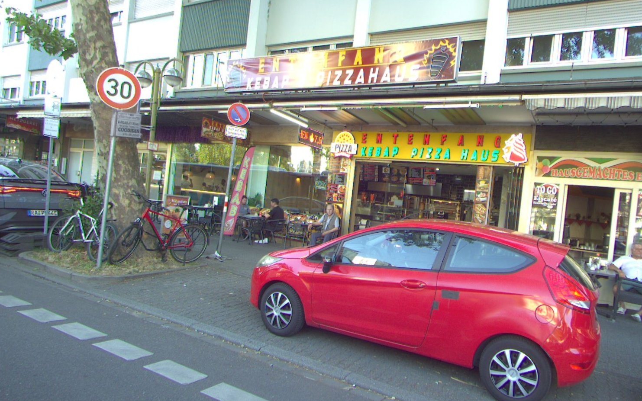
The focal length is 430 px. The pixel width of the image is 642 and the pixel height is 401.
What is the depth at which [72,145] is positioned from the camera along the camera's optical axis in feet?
63.9

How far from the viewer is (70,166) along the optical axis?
19.5 m

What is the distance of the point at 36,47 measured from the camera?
7403mm

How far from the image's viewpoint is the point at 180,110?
11.9 m

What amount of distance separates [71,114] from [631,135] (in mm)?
15887

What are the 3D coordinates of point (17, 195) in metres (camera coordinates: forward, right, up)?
(8.37, -5.57, 0.09)

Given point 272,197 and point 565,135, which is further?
point 272,197

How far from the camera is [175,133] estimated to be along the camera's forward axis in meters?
15.2

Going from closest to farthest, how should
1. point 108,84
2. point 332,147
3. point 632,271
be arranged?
point 108,84, point 632,271, point 332,147

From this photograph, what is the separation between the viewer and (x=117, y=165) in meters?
7.14

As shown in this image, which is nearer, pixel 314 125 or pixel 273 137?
pixel 314 125

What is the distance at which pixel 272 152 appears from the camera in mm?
13515

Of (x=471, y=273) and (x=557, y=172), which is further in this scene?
(x=557, y=172)

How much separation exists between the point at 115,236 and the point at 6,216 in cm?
269

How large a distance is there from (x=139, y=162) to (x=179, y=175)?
8.05 metres

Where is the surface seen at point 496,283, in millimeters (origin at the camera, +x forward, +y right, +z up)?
(3631, 1550, -706)

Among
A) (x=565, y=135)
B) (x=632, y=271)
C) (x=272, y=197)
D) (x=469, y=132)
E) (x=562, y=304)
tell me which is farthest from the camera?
(x=272, y=197)

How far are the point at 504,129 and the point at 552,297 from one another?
6.46 metres

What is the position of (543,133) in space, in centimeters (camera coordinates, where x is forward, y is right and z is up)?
(859, 463, 135)

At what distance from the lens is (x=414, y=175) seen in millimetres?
13717

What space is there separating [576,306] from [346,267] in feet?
7.00

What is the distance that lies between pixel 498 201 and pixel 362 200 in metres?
5.77

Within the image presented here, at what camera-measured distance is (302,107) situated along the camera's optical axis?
9.61 m
